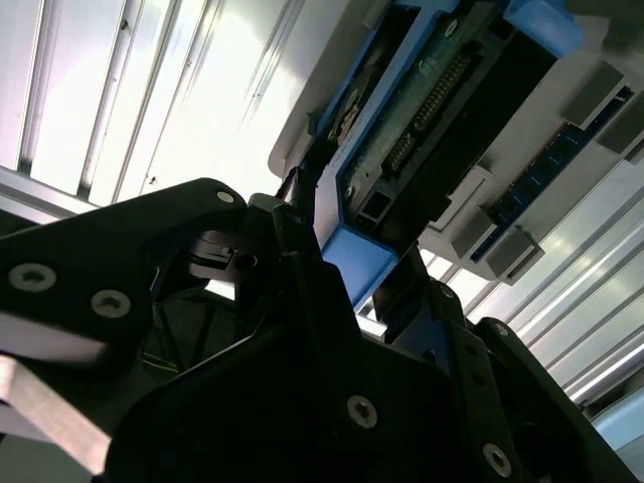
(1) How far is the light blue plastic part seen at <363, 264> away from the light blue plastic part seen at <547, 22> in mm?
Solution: roughly 75 millimetres
